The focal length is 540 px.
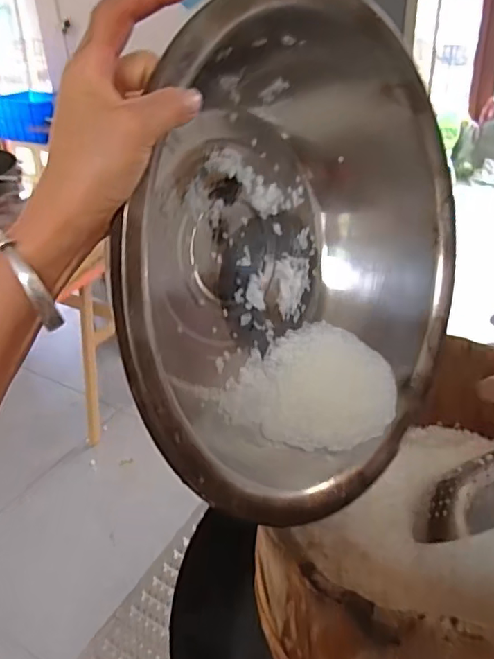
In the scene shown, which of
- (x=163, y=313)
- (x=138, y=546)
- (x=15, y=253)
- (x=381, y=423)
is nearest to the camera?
(x=15, y=253)

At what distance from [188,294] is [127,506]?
1534 millimetres

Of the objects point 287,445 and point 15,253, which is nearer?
point 15,253

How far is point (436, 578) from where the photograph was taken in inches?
23.55

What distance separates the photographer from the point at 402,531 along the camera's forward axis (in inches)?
25.08

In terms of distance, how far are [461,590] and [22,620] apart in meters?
1.454

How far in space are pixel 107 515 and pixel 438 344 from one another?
5.057 feet

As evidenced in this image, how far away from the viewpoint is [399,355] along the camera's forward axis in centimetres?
60.4

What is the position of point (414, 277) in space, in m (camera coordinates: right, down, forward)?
(0.191, -0.061, 0.612)

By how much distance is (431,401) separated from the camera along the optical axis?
0.797 metres

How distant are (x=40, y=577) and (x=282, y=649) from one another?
53.11 inches

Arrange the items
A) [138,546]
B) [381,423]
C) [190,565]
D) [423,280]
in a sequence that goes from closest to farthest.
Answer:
[381,423] → [423,280] → [190,565] → [138,546]

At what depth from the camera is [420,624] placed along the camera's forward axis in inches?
16.59

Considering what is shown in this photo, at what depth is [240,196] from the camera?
1.787ft

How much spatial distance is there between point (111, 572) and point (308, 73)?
5.476 ft

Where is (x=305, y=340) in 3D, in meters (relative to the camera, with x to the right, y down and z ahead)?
(0.067, 0.011, 0.625)

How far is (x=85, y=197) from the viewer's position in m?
0.268

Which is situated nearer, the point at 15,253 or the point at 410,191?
the point at 15,253

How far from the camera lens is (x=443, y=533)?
0.572 m

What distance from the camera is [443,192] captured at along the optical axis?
0.582 m

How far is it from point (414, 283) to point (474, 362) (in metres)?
0.171

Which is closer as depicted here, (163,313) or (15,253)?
(15,253)

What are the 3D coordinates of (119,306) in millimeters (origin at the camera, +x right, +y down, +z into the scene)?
(-70, -14, 303)
